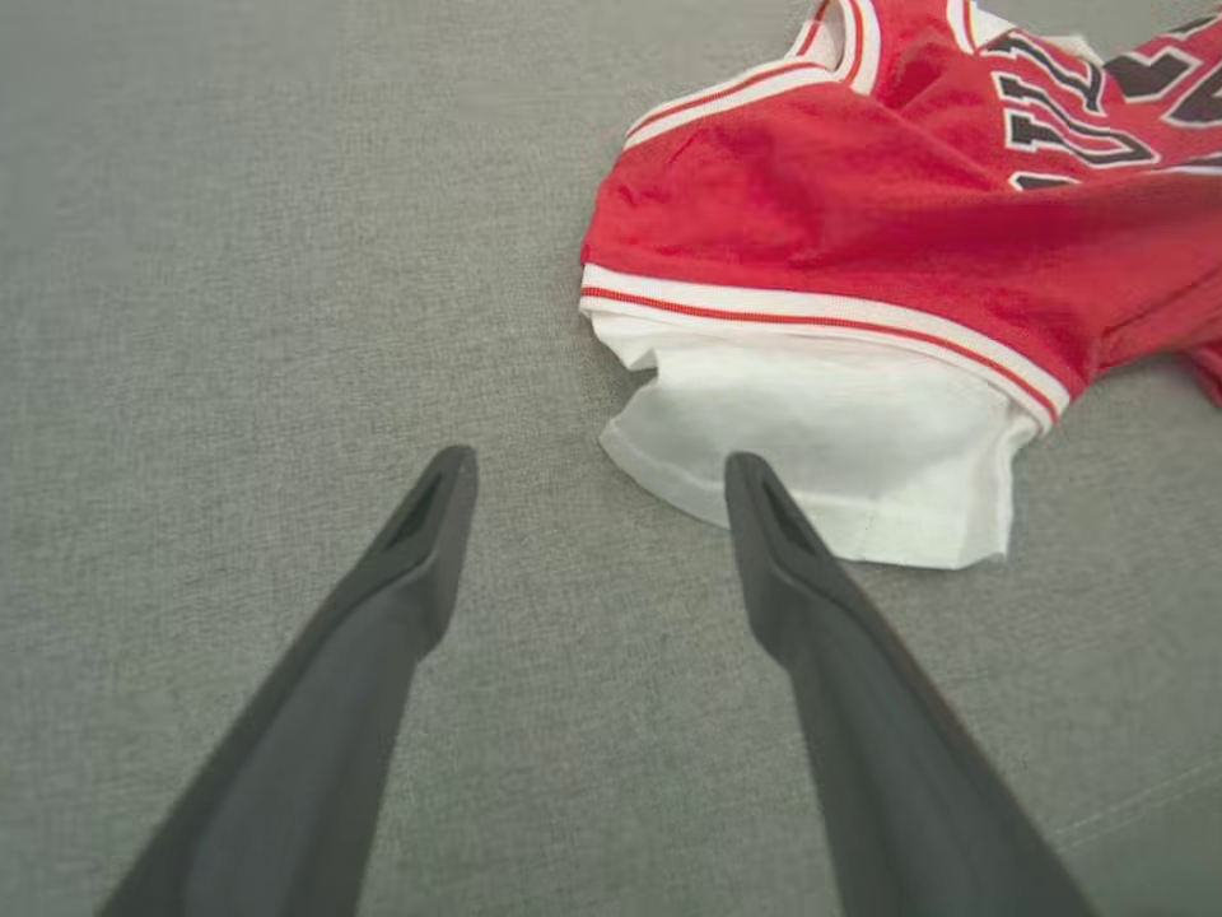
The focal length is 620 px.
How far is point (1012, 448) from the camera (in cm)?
18.7
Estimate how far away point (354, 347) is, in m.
0.198
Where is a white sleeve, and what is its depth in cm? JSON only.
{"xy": [835, 446], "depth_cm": 16.8}
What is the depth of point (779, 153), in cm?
19.8
